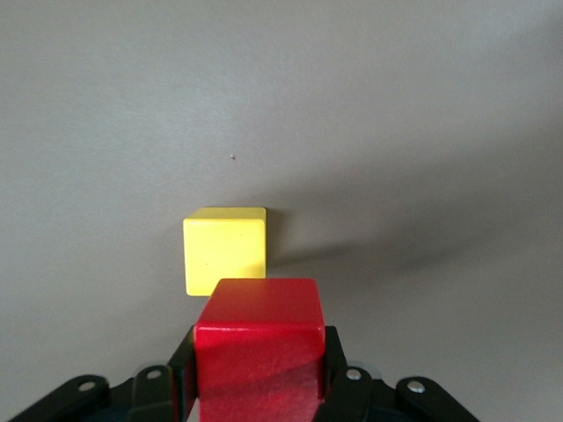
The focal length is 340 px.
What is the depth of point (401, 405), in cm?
10.3
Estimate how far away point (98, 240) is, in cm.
25.3
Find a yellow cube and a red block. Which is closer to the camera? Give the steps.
Yellow cube: pixel (223, 237), depth ≈ 21.3 cm
Red block: pixel (259, 330), depth ≈ 13.3 cm
Depths: 13.3 < 21.3
Closer to the camera: red block
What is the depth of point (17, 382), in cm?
27.3
